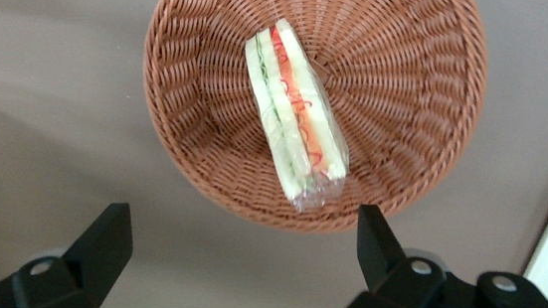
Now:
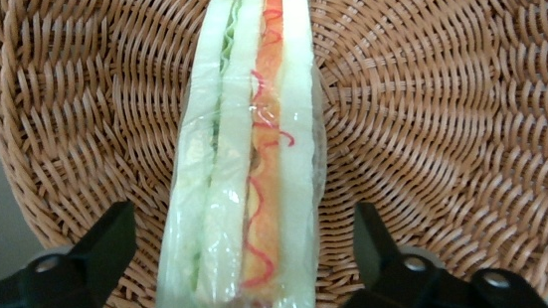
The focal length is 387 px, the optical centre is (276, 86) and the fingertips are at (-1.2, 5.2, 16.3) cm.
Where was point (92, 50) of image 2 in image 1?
[192, 55]
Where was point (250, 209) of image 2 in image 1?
[304, 138]
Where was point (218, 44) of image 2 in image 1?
[259, 72]
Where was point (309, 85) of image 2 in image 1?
[310, 76]
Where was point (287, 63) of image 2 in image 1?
[295, 69]
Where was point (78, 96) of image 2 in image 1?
[185, 85]
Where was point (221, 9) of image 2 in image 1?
[252, 53]
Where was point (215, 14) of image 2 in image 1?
[251, 56]
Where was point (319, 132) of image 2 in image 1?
[322, 95]
